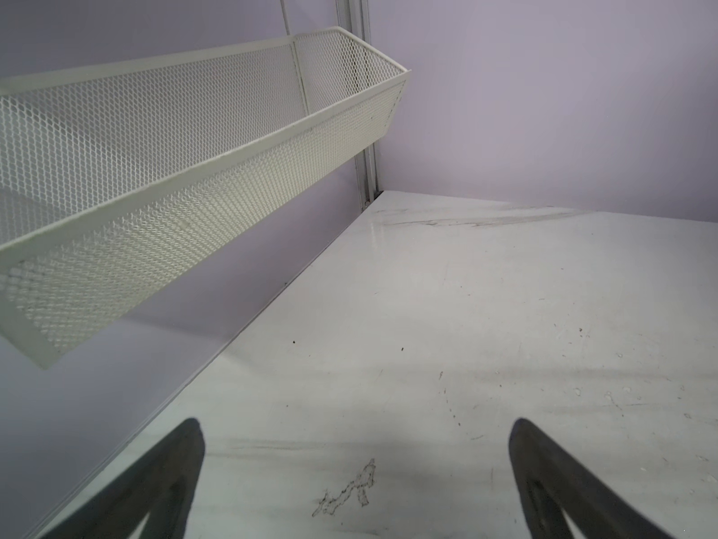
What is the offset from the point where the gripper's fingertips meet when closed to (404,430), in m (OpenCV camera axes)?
(0.034, 0.060, 0.127)

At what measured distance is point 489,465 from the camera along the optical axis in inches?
7.75

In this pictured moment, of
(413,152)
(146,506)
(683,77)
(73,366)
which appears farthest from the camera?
(413,152)

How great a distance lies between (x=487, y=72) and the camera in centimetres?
40.4

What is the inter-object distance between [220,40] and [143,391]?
12.38 inches

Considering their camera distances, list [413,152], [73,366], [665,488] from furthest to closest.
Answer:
[413,152] → [73,366] → [665,488]

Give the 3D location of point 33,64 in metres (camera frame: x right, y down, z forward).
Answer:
(-0.203, -0.120, 0.186)

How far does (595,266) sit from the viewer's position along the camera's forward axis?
1.058 ft

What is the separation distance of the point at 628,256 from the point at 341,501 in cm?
36.1

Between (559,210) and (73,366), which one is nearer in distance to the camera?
(73,366)

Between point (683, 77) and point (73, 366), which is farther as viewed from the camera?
point (683, 77)

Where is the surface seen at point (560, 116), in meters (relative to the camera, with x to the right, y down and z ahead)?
(0.261, -0.185, 0.389)

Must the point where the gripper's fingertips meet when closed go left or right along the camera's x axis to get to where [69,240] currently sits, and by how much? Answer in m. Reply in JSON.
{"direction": "left", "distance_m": 0.098}

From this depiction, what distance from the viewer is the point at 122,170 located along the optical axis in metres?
0.222

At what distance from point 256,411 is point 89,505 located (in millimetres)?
200

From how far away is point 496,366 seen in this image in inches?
9.82

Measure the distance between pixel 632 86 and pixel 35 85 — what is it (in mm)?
537

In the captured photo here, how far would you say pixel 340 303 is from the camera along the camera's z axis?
337 mm

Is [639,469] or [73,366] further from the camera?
[73,366]

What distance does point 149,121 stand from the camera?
23.1 centimetres

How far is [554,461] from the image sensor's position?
7.6cm

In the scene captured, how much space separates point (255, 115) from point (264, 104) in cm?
1.8

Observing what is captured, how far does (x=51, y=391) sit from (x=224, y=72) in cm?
28.2

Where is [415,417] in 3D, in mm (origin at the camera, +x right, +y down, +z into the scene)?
(42, 103, 228)

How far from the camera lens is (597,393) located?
0.221m

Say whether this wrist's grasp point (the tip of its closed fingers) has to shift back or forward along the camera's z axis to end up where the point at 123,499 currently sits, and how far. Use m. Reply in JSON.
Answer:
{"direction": "back", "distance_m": 0.030}

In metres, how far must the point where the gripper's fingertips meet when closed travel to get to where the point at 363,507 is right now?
0.130
